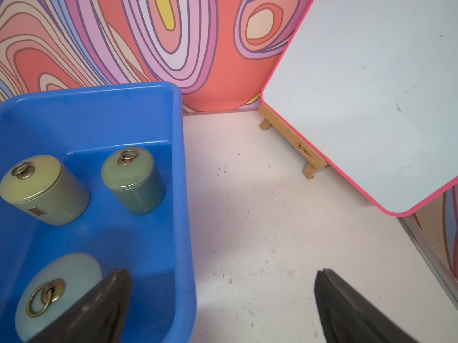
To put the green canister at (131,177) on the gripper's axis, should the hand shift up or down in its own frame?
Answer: Down.
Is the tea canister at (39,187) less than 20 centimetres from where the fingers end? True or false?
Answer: False.
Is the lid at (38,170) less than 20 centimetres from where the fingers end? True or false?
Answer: False.
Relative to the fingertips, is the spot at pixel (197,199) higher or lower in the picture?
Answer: Higher.
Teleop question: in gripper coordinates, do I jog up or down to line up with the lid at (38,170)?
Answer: Down.
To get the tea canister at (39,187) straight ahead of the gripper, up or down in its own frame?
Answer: Down.
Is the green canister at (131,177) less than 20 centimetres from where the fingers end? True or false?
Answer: False.
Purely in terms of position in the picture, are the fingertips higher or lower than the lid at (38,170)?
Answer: Lower.
